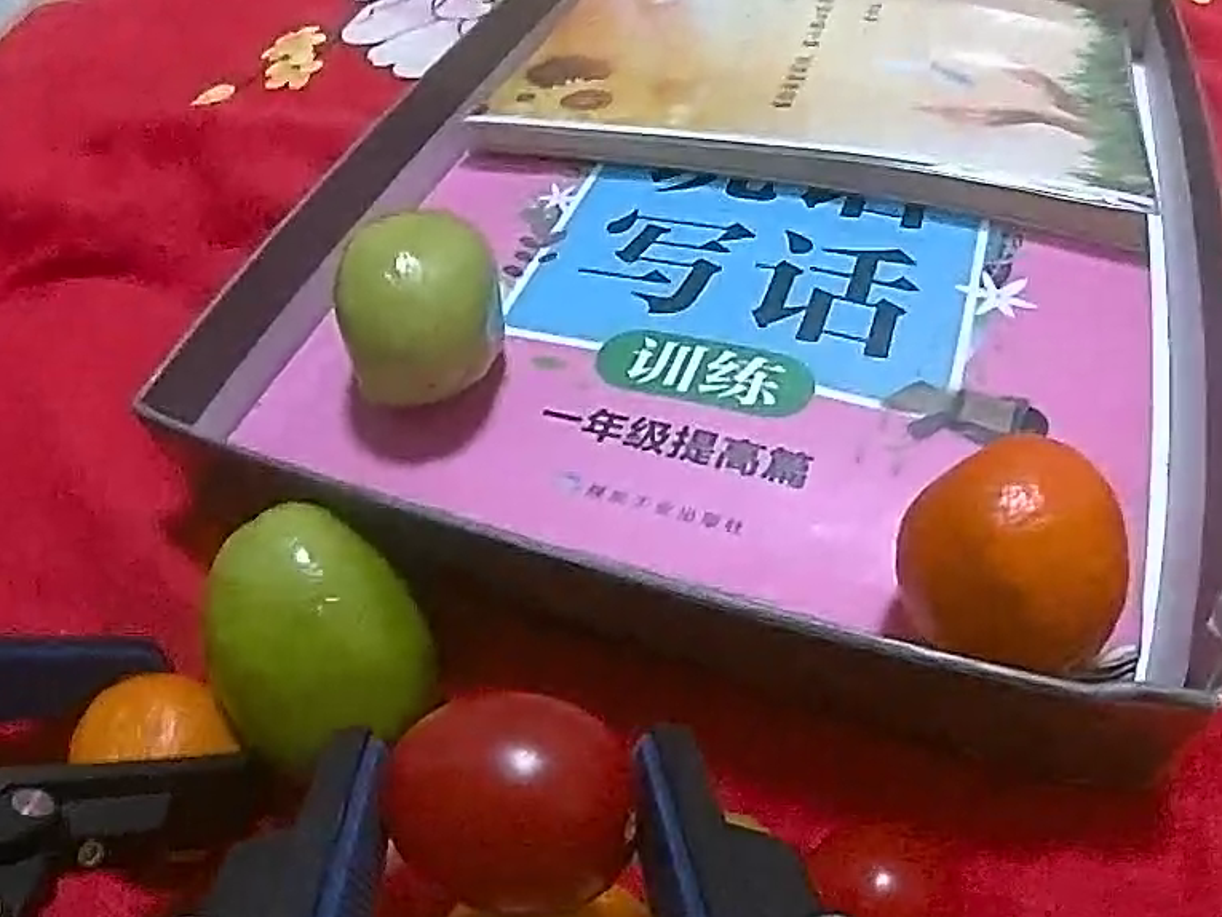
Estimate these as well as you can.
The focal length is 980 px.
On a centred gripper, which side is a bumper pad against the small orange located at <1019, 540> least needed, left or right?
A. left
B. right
A. left
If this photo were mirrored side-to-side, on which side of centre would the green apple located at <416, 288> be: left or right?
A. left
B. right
B. right
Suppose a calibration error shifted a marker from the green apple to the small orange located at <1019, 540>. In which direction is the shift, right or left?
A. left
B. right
B. right
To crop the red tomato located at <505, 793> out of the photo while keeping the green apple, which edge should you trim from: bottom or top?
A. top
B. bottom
B. bottom
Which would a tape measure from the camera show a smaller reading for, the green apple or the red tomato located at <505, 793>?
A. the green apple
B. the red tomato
B. the red tomato
